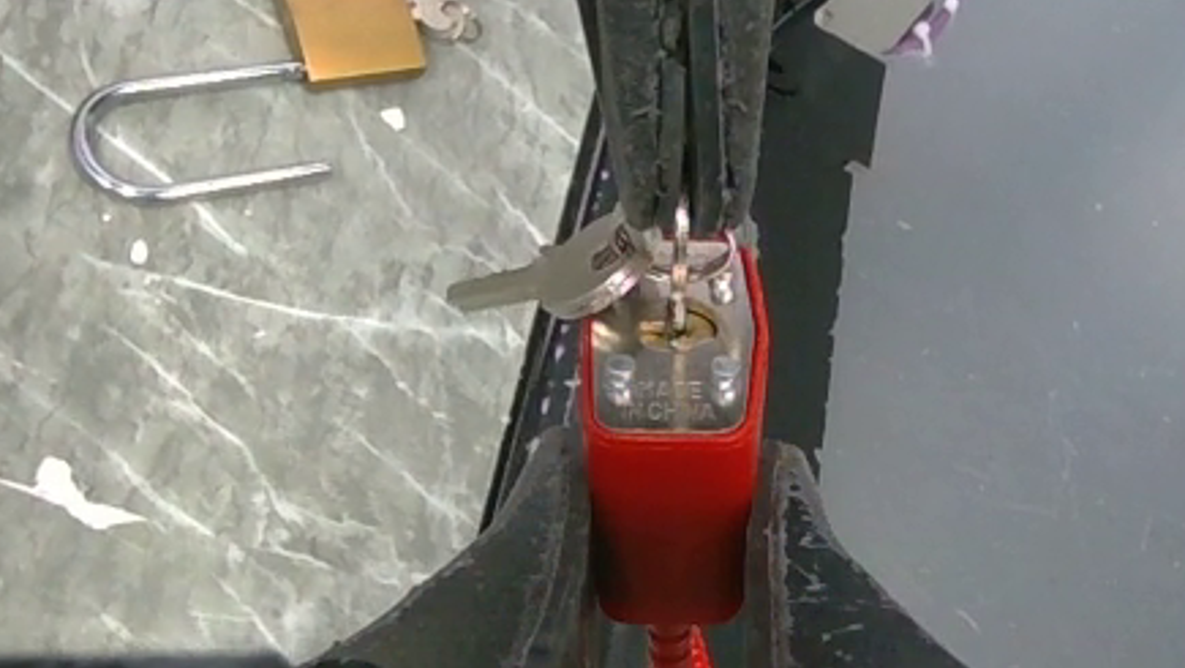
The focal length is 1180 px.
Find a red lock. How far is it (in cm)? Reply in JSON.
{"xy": [671, 385], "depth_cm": 11.8}
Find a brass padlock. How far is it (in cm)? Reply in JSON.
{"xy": [350, 12], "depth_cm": 44.3}
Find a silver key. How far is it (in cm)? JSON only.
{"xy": [589, 265], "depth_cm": 12.3}
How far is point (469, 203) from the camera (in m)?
0.451
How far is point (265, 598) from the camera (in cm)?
36.6
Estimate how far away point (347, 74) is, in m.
0.437
